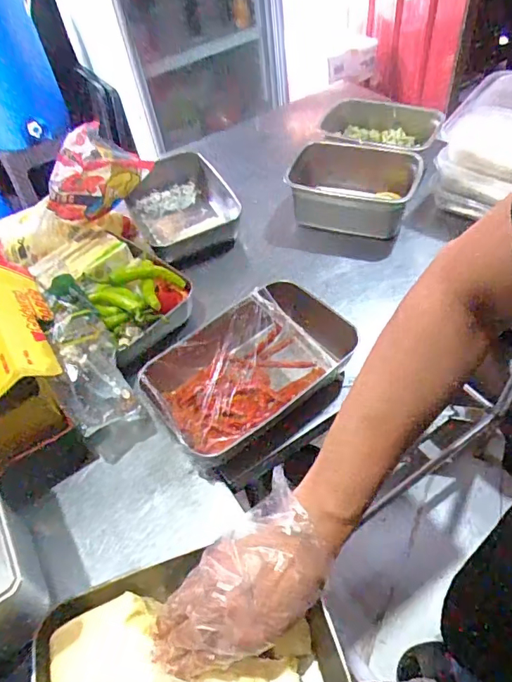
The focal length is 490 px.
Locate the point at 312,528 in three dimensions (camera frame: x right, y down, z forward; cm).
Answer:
(4.1, 13.4, 34.9)

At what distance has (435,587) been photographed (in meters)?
1.13

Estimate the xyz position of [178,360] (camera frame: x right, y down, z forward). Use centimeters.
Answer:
(-8.7, 2.2, 55.0)

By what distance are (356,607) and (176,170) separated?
40.07 inches

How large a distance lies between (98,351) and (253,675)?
0.35 m

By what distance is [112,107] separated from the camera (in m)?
1.99

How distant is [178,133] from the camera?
1.93 meters

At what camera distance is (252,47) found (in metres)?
1.73

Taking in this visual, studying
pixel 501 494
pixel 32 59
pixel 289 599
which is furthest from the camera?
pixel 32 59

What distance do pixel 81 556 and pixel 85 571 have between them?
0.02 m

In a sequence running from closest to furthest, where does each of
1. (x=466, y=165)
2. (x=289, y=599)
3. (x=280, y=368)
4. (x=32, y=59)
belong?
(x=289, y=599)
(x=280, y=368)
(x=466, y=165)
(x=32, y=59)

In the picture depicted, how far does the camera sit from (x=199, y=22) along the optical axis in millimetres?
2104

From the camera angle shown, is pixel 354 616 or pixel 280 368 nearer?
pixel 280 368

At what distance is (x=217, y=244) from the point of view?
2.391ft

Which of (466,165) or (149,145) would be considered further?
(149,145)

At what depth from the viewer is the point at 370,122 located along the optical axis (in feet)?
2.71

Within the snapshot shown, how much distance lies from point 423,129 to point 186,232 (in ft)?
1.40

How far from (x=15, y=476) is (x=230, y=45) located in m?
1.69

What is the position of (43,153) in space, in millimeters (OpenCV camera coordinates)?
(-836, -739, 1918)

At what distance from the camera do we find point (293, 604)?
0.34 metres

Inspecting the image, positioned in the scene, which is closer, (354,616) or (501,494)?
(354,616)

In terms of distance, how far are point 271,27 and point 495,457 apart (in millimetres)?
1691

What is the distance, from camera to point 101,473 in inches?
20.93
